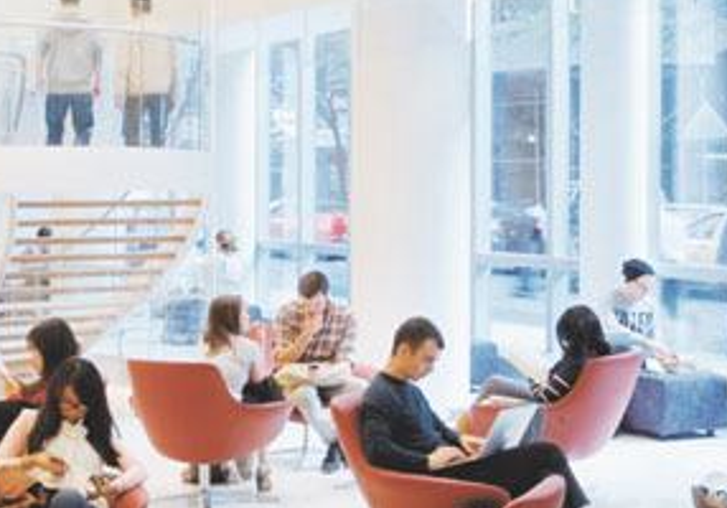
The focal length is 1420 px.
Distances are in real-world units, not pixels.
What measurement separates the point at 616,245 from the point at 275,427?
17.3 ft

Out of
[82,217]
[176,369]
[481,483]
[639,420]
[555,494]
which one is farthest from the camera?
[82,217]

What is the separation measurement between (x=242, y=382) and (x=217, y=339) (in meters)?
0.31

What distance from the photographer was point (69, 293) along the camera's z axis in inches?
522

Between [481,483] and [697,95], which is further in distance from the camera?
[697,95]

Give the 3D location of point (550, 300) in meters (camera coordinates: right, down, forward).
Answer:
(1.84, 0.47, 14.30)

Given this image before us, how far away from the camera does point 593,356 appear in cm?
816

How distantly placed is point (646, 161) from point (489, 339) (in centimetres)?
341

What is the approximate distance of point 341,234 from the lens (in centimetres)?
1836

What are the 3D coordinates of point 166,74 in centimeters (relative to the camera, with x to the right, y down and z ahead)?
(-173, -158, 1245)

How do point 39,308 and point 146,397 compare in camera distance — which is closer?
point 146,397

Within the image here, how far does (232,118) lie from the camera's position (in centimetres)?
1973

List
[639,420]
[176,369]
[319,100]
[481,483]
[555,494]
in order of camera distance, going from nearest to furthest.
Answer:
[555,494], [481,483], [176,369], [639,420], [319,100]

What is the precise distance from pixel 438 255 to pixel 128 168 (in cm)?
275

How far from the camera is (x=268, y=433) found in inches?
324

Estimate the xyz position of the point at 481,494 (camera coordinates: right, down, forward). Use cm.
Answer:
(48, 98, 584)

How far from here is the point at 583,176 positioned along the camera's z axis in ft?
42.2

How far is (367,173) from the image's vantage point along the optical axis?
11739mm

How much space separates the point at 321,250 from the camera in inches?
725

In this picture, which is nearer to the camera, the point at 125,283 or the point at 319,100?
the point at 125,283

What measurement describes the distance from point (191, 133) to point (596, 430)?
5793 mm

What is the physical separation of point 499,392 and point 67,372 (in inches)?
148

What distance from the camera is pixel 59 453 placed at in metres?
5.83
